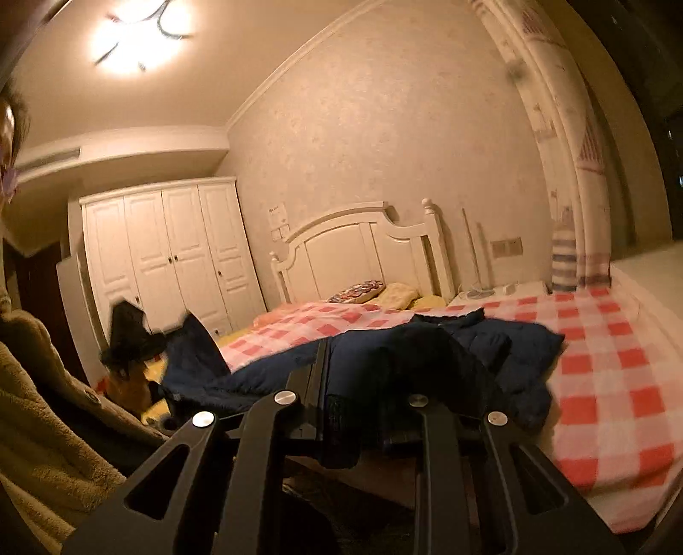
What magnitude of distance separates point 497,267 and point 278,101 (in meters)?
2.17

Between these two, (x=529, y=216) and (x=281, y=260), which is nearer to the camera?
(x=529, y=216)

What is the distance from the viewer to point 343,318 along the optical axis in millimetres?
901

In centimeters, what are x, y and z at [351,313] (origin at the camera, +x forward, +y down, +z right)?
(92.6, 10.8, 2.6)

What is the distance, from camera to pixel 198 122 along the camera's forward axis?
2169 millimetres

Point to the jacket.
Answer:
(469, 341)

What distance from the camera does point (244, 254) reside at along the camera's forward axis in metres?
2.62

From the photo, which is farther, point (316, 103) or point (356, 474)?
point (316, 103)

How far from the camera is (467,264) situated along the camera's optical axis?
1.36m

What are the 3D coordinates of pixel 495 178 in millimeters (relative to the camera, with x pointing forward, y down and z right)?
(1139, -541, 789)

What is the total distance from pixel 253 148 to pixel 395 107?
1.54 metres

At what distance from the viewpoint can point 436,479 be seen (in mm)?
46

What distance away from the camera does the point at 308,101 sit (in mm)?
1718

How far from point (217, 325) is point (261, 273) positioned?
696 mm

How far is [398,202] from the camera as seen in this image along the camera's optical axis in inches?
60.41

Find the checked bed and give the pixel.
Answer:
[605,366]

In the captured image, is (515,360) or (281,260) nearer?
(515,360)

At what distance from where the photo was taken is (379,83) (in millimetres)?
1343

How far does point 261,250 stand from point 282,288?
498 mm
